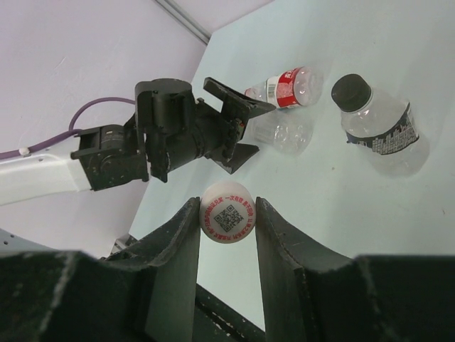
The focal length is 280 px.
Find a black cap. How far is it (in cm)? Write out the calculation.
Position in the image: (351, 92)
Edge pixels: (340, 79), (362, 106)
Span in pixels = √((362 − 340)² + (106 − 79)²) = 35 px
Physical span ≈ 3.1 cm
Distance from the camera = focal length × physical span ÷ span in pixels = 280 × 3.1 ÷ 35 = 24.8 cm
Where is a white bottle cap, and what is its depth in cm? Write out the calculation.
Position in the image: (228, 206)
Edge pixels: (227, 182), (227, 243)
Span in pixels = 243 − 182 = 61 px
Physical span ≈ 3.0 cm
Distance from the camera = focal length × physical span ÷ span in pixels = 280 × 3.0 ÷ 61 = 13.8 cm
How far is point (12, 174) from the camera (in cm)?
31.4
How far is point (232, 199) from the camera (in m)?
0.13
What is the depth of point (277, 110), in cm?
53.4
